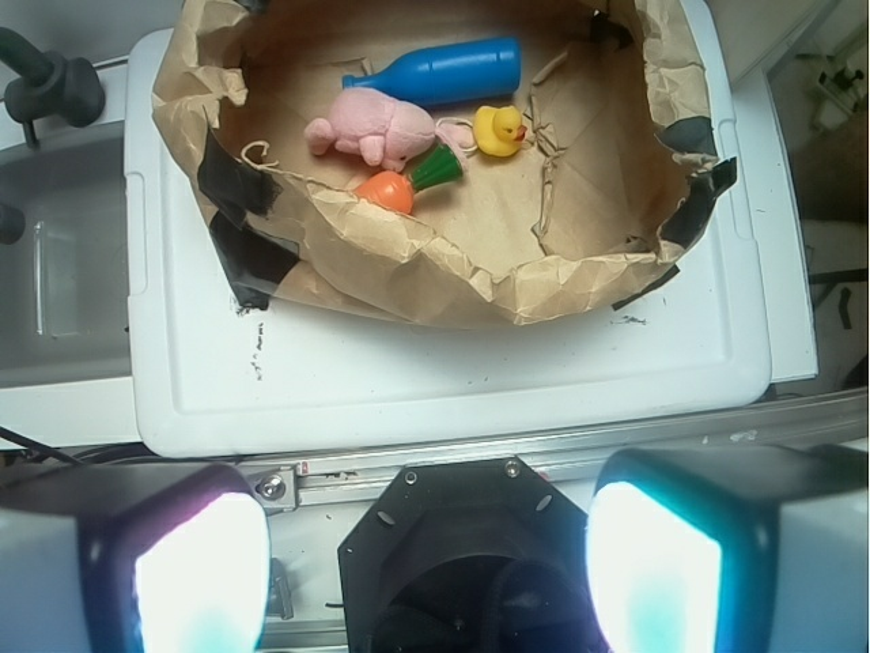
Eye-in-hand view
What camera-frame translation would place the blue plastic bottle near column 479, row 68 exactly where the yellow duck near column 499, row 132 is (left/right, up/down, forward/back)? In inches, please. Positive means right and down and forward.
[0.5, 1.5, 0.2]
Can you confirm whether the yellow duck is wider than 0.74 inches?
yes
